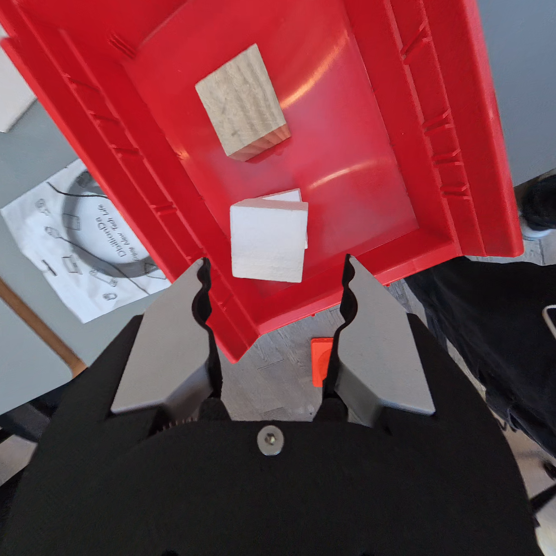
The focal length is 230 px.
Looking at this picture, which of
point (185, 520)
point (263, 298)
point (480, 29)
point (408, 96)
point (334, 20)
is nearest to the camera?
point (185, 520)

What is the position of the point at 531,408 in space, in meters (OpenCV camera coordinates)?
(0.401, 0.206, 0.368)

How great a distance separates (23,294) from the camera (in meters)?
0.32

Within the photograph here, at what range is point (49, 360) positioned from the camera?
0.34 meters

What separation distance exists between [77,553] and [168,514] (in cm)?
1.4

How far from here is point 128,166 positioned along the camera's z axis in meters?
0.17

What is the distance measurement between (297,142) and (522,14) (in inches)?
7.22

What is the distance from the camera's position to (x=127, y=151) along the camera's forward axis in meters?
0.18

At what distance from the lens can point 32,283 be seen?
31.1cm

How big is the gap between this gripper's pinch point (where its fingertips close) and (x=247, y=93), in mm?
117

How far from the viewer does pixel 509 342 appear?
38.2 cm

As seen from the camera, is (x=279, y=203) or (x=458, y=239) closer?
(x=279, y=203)

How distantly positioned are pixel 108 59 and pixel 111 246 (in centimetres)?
17.5

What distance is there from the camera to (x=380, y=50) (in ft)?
0.55

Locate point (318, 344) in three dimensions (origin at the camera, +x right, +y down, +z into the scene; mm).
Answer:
(193, 320, 1122)

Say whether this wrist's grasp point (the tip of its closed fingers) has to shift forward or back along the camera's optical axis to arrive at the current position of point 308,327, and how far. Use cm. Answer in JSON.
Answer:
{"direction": "forward", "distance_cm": 99.0}

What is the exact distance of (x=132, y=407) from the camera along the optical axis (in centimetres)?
6.0

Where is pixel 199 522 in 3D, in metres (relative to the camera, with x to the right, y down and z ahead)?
(-0.013, 0.042, 0.040)

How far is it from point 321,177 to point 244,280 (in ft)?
0.43

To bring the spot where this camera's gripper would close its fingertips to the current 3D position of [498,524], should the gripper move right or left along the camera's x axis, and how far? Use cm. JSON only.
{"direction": "right", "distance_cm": 4.0}

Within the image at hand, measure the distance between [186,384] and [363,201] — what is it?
0.734ft

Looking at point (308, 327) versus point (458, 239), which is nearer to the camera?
point (458, 239)

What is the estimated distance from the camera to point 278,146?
220mm

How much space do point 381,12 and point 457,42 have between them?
0.217 ft

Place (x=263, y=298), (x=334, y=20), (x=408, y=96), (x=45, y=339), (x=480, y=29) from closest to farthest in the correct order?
(x=480, y=29), (x=408, y=96), (x=334, y=20), (x=263, y=298), (x=45, y=339)

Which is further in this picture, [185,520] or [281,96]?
[281,96]

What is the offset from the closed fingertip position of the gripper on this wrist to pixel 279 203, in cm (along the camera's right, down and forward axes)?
(0.1, -3.8, 1.2)
